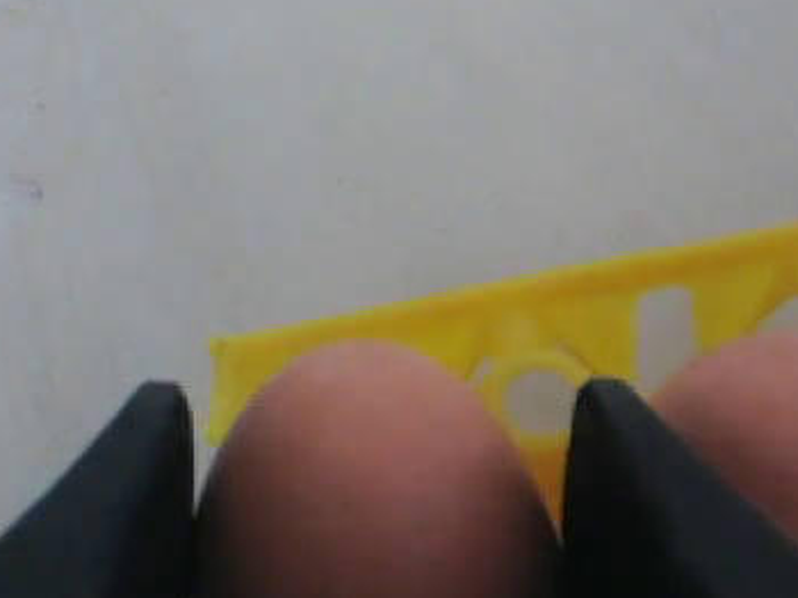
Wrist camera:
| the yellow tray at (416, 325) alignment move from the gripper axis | 0.6 cm right, 2.9 cm down |
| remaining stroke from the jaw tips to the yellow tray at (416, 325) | 8.2 cm |
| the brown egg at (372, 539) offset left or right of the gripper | 0.1 cm left |
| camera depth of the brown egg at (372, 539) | 9.6 cm |
